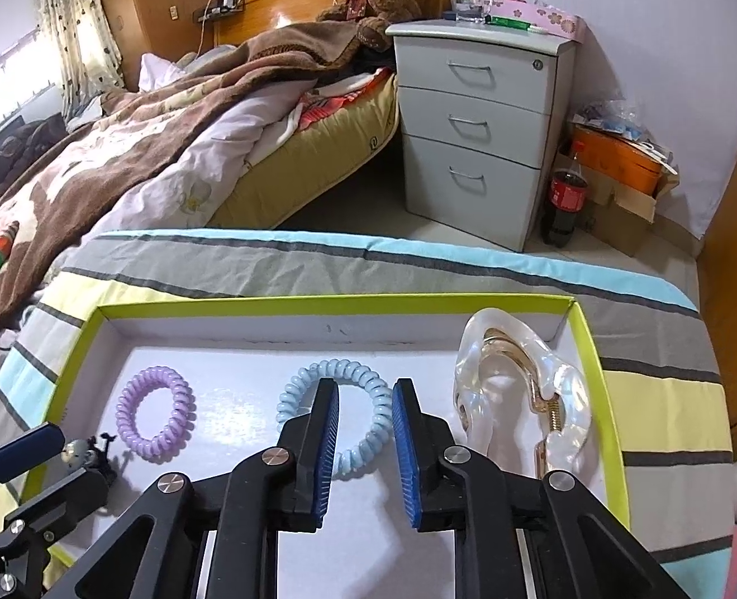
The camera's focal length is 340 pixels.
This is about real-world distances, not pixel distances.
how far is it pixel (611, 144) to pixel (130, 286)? approx. 105.3 centimetres
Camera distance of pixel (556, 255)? approx. 87.2 centimetres
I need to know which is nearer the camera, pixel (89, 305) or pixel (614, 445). pixel (614, 445)
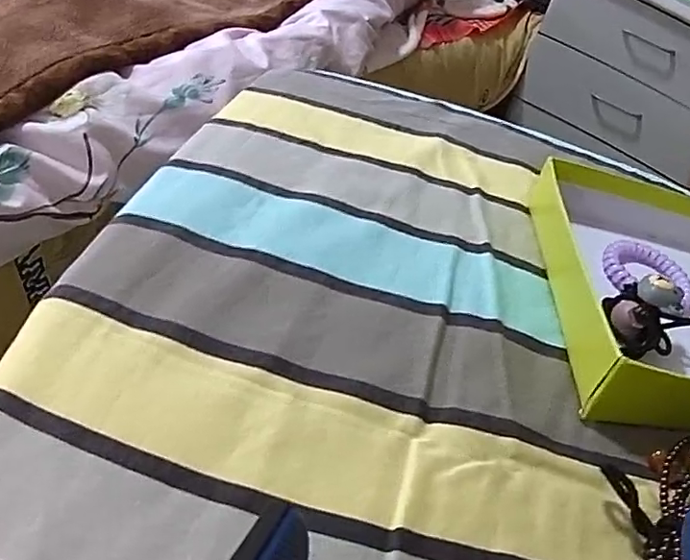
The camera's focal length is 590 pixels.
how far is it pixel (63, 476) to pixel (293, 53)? approx. 50.6 centimetres
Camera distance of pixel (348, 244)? approx. 26.4 centimetres
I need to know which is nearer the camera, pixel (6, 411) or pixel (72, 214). pixel (6, 411)
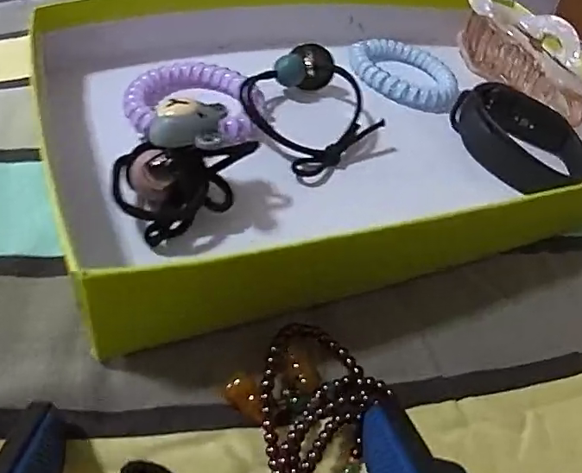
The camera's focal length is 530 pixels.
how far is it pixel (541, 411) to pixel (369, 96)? approx. 14.7 centimetres
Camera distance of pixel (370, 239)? approx. 12.8 centimetres
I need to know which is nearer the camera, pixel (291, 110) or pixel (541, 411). pixel (541, 411)
